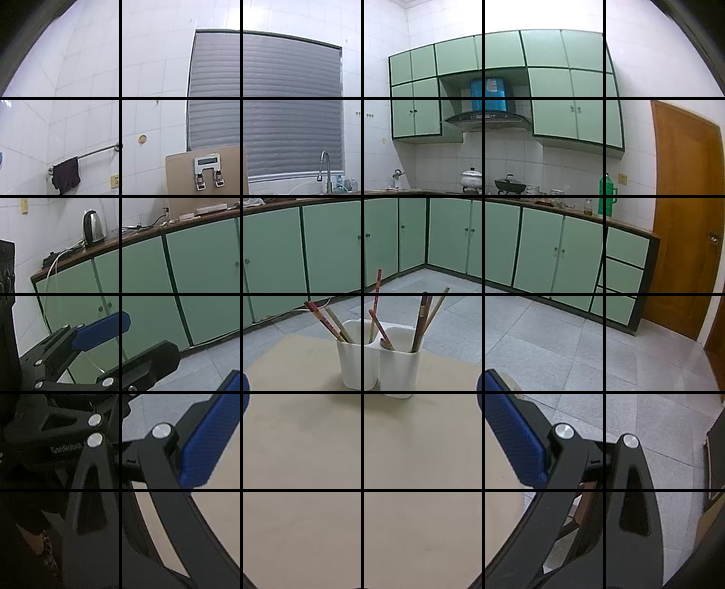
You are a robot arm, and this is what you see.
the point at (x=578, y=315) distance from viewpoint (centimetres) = 171
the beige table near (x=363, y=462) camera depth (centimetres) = 37
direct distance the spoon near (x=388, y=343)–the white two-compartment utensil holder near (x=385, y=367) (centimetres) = 6
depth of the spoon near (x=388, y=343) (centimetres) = 44
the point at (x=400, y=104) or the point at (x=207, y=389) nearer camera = point at (x=207, y=389)
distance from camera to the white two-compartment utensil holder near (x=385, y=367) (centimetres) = 47
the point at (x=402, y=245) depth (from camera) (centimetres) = 242
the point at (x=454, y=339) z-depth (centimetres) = 158
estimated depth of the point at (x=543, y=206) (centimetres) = 170
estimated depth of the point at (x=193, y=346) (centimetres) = 143
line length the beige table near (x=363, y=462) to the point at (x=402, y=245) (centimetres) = 219
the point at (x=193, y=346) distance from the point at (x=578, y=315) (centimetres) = 274
